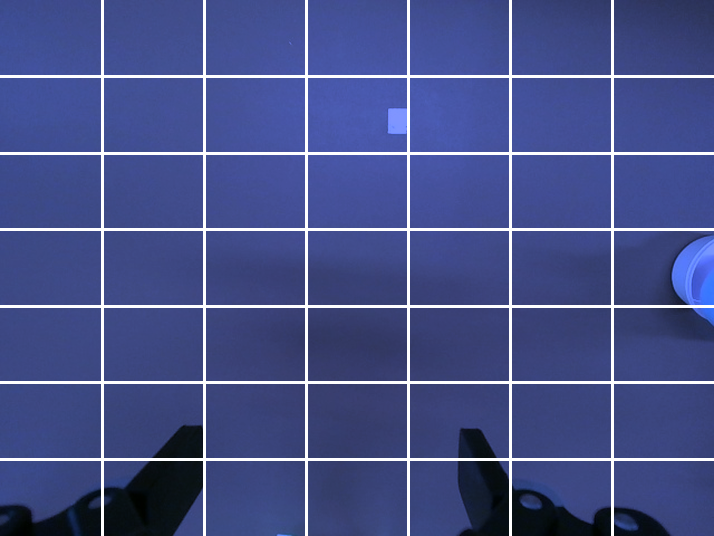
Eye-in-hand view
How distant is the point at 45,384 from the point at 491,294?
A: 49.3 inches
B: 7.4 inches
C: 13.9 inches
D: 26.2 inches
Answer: D: 26.2 inches
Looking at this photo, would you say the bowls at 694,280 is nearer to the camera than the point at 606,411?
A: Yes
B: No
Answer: A: Yes
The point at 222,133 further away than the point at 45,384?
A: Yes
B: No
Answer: B: No
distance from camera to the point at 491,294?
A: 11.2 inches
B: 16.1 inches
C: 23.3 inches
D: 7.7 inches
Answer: C: 23.3 inches
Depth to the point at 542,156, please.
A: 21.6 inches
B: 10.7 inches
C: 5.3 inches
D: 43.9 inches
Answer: A: 21.6 inches
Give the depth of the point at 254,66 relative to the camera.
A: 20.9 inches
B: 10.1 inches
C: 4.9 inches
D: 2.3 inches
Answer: A: 20.9 inches
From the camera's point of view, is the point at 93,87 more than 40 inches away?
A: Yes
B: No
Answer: B: No
